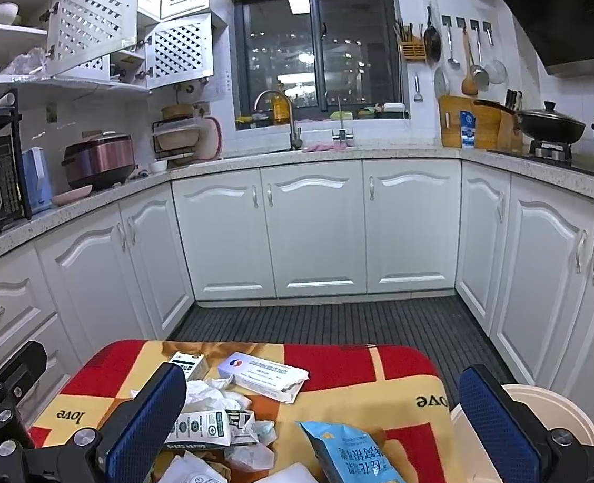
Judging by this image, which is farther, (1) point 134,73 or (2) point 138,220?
(1) point 134,73

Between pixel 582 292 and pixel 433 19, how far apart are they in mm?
1666

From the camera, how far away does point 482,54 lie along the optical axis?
1.370 metres

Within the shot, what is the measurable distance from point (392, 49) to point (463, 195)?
116.4 cm

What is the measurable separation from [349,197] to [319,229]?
0.651ft

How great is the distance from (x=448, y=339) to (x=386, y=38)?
6.122 feet

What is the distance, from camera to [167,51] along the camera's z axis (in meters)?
1.489

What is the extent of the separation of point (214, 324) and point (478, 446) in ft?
4.362

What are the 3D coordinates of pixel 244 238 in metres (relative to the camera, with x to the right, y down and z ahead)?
(-0.254, -0.018, 1.554)

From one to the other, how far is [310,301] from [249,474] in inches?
53.75

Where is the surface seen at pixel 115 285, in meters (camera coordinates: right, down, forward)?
(-0.649, 0.138, 1.020)

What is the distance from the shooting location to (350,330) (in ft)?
4.516

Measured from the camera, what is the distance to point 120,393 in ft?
1.308

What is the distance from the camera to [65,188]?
121.4 centimetres

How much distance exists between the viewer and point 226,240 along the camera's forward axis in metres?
1.570

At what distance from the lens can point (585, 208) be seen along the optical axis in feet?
1.717

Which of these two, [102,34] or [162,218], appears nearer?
[102,34]

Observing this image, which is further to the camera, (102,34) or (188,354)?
(102,34)

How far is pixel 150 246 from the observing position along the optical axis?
50.94 inches

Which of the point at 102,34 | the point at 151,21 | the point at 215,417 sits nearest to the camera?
the point at 215,417

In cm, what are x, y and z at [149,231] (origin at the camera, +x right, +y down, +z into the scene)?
(-63.1, -5.5, 129.8)

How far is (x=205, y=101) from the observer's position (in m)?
1.894

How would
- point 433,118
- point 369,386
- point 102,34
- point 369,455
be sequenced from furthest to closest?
point 433,118
point 102,34
point 369,386
point 369,455
